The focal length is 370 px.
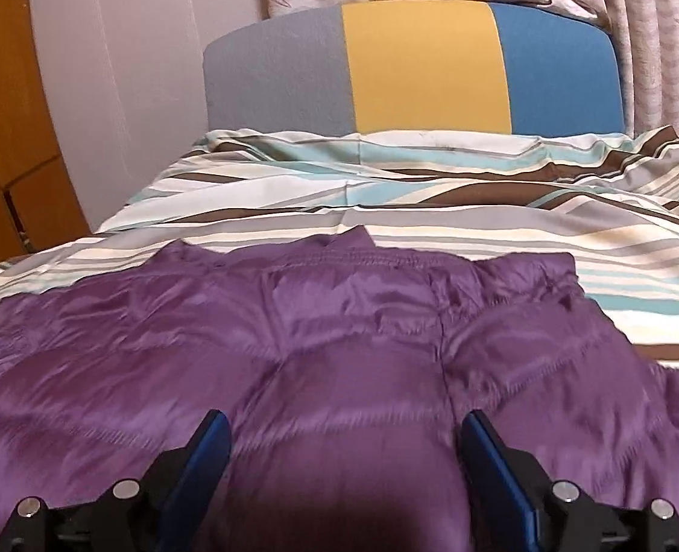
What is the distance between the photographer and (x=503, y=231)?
309 mm

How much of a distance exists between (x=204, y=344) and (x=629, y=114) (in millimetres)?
1207

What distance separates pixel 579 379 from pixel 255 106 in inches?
36.43

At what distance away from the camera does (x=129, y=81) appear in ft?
3.676

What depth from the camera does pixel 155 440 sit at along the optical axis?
113mm

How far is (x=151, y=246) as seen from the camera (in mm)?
387

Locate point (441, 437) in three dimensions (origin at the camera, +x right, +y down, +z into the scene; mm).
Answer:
(32, 50, 105)

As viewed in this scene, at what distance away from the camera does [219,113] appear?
0.872 metres

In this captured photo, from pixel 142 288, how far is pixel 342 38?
832 mm

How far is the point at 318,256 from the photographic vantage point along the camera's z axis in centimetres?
22.7

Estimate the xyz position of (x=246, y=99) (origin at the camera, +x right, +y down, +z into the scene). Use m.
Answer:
(-0.234, -0.456, 0.852)

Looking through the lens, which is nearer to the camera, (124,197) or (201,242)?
(201,242)

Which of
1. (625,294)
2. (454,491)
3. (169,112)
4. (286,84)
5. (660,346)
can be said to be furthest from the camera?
(169,112)

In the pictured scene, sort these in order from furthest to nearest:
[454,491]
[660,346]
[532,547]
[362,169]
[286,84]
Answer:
[286,84]
[362,169]
[660,346]
[454,491]
[532,547]

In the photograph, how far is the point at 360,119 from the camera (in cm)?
83.2

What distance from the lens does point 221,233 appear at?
375 mm

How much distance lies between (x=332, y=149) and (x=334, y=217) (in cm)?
48.2

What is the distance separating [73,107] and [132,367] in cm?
167.4

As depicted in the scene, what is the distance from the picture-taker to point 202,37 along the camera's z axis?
1.027 m

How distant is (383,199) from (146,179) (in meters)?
1.276

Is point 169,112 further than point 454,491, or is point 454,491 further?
point 169,112

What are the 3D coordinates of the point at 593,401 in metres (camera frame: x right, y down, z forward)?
(0.091, 0.042, 0.104)

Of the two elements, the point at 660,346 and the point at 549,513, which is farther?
the point at 660,346
